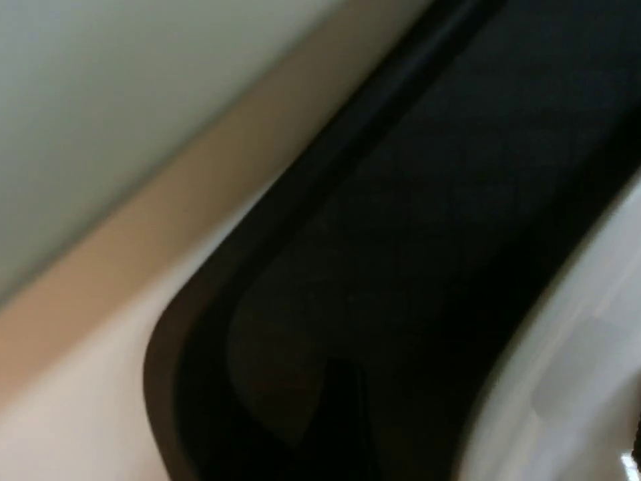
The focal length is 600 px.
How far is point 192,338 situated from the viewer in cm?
11.7

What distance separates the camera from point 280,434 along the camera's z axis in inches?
4.81

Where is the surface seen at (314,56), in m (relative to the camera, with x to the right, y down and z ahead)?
(-0.001, -0.032, 0.106)

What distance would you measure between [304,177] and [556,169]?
1.78 inches

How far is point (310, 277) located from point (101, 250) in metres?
0.041

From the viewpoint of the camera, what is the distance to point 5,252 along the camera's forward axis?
11.1 centimetres

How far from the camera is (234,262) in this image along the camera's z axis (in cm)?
11.4

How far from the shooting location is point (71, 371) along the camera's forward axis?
12.1 cm

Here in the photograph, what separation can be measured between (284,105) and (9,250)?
5.9 centimetres

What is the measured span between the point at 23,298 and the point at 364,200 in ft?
0.227

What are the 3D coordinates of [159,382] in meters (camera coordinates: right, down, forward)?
(-0.032, 0.029, 0.120)

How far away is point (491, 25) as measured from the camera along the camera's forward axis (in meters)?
0.104

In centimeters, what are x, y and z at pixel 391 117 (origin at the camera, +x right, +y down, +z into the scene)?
(1.3, -2.2, 10.8)

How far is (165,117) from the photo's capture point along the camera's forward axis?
0.354 ft

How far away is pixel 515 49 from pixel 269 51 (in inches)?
1.66

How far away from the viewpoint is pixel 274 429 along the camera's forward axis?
122 mm

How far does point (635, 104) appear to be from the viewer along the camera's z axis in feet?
0.359

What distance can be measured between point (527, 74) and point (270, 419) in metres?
0.081
